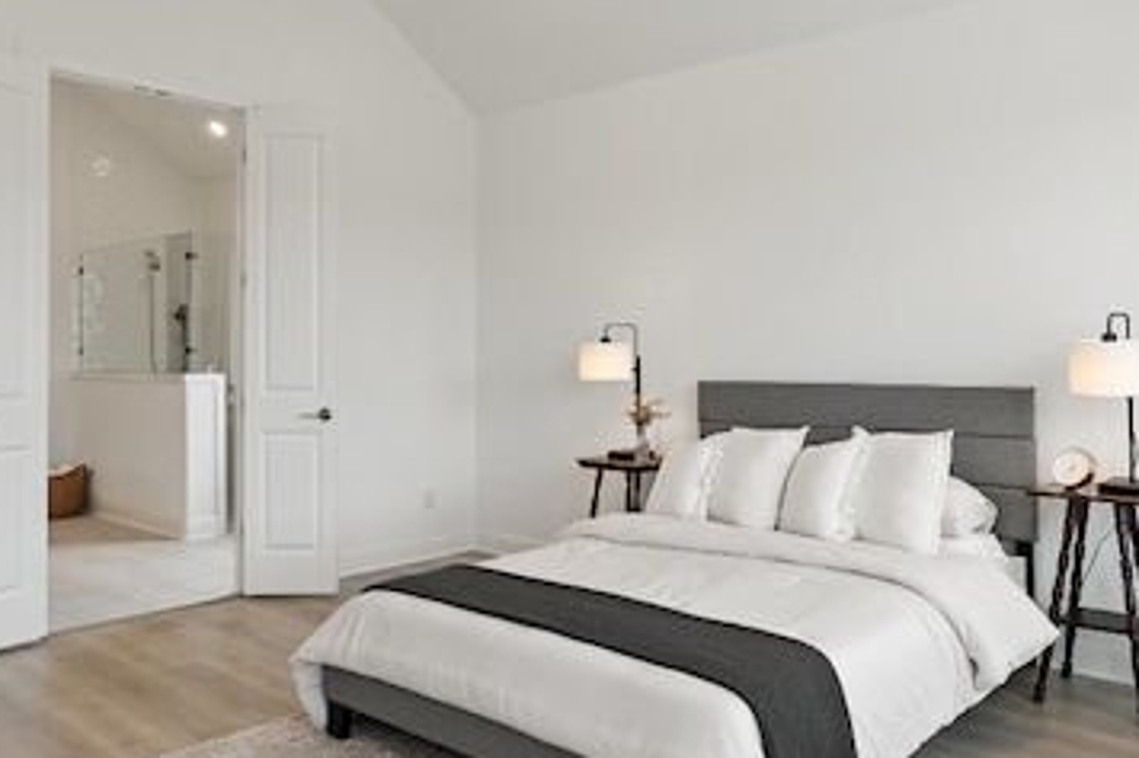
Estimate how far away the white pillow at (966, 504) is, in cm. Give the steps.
Edge pixels: (955, 476), (955, 539)
Actual size ≈ 26.2 cm
Apparent size = 539 - 476 = 63 px
Focal length ≈ 940 px
Distance from the camera = focal length * actual size / apparent size = 940 * 26.2 / 63 = 390.9 cm
